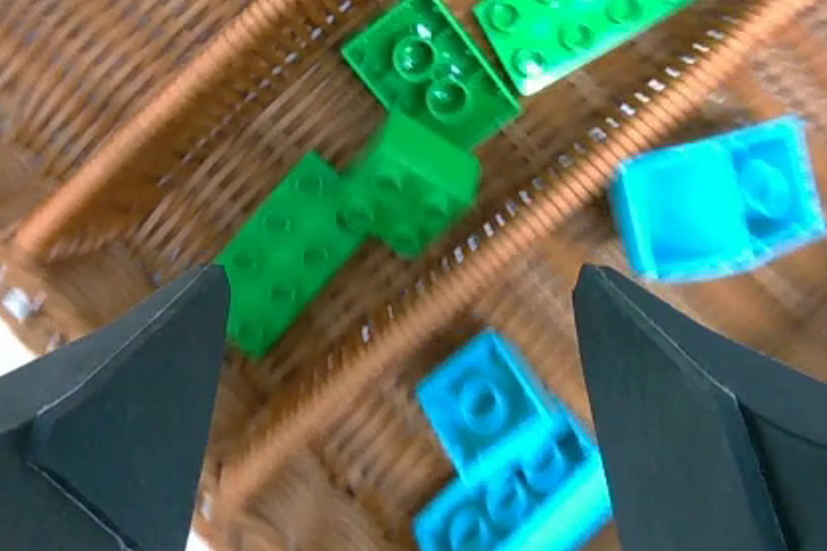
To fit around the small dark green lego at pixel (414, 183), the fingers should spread three centimetres.
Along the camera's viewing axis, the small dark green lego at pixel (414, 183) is twenty-two centimetres out.
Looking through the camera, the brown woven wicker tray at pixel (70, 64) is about twenty-six centimetres away.
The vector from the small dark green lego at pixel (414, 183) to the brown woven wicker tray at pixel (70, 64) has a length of thirteen centimetres.
